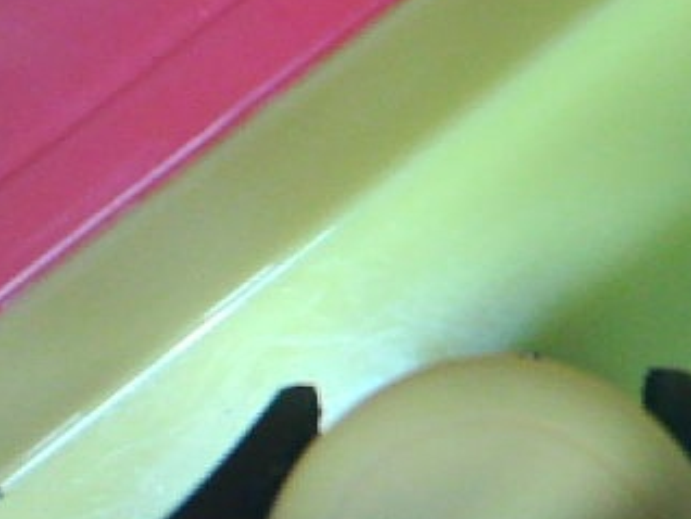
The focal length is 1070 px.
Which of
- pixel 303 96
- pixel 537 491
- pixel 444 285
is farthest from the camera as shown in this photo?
pixel 444 285

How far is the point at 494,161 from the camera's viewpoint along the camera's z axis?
16.9cm

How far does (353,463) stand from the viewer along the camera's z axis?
0.296ft

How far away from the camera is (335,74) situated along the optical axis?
0.149 metres

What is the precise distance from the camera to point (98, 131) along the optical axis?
0.496ft

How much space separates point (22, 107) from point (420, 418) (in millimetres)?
121

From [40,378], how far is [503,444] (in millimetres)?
99

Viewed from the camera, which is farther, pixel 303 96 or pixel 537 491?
pixel 303 96

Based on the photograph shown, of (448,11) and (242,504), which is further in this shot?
(448,11)

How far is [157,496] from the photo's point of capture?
7.01 inches

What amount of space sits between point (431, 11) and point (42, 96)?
0.241 feet

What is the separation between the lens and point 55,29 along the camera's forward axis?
0.188m

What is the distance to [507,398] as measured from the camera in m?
0.091

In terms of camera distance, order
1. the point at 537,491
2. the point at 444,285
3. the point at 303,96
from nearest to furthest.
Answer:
the point at 537,491, the point at 303,96, the point at 444,285

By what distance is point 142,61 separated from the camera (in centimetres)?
18.4

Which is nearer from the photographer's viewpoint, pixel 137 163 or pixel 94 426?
pixel 137 163

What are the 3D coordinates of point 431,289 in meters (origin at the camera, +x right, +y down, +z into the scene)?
(0.014, 0.005, 0.170)

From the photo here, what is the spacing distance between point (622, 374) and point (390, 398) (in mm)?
79

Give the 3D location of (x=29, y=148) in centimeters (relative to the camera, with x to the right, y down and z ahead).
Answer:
(-5.3, -1.9, 18.7)

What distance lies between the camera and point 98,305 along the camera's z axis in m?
0.162

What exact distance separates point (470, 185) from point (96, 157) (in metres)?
0.057

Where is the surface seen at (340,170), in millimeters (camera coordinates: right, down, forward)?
(-1, -14, 167)

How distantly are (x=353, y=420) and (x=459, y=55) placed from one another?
82mm
